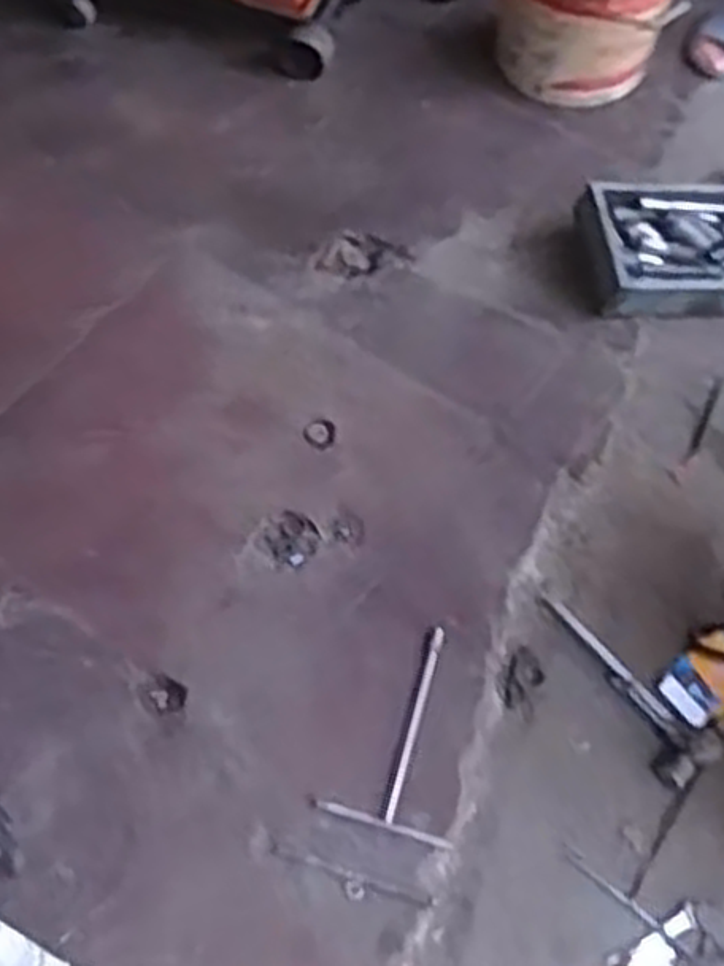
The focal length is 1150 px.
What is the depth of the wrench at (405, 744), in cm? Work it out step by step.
Opposite edges: (436, 625), (442, 851)
Physical span across the line of sight: about 27.9 cm
Span in the image = sqrt((442 - 436)^2 + (851 - 625)^2) = 226 px
Distance = focal length * physical span / span in the image = 1150 * 27.9 / 226 = 142.0 cm
